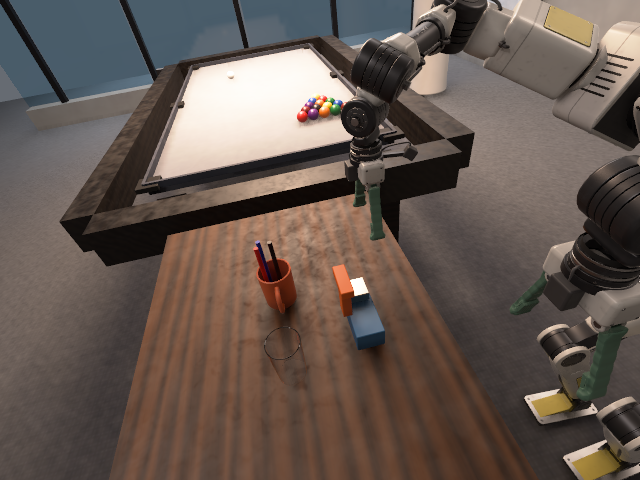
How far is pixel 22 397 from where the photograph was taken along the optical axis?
62.53 inches

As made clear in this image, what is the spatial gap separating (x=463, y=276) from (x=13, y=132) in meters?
6.329

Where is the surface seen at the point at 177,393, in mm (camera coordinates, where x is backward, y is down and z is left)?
(-676, 312, 289)

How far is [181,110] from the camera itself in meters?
2.084

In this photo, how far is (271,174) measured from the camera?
2.929 m

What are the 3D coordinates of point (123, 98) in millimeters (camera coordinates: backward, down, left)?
(-4712, -2003, 2781)

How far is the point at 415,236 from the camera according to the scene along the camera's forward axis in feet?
6.856

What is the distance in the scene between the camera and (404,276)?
0.833 metres

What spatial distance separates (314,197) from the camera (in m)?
1.187

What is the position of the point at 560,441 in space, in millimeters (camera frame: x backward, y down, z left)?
(-1186, 718, -857)

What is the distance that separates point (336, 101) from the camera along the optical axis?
1698mm

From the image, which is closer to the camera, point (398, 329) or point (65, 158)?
point (398, 329)

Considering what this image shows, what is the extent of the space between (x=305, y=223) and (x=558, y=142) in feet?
8.893

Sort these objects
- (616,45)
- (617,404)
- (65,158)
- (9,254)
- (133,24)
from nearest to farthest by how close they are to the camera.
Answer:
1. (616,45)
2. (617,404)
3. (9,254)
4. (65,158)
5. (133,24)

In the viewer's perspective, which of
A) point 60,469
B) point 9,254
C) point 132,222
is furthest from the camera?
point 9,254

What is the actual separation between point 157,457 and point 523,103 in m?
4.058

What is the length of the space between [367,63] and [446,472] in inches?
26.13

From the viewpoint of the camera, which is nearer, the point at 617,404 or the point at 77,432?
the point at 617,404

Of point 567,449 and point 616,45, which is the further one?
point 567,449

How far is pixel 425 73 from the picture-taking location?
3.697m

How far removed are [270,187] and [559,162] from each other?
2.416m

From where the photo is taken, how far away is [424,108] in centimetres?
153.1

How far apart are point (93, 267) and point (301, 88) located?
6.019 ft
